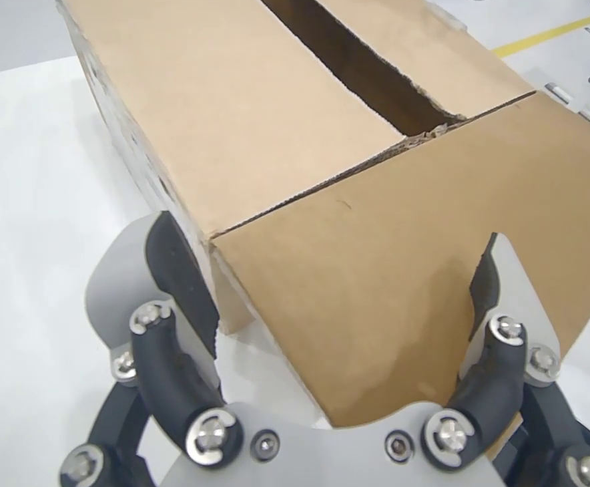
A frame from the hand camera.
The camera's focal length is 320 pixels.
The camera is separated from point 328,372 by 110 mm.
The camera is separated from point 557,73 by 2041 mm.
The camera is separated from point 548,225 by 152 mm.
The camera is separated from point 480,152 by 174 mm.
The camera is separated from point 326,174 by 151 mm.
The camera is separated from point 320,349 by 113 mm.
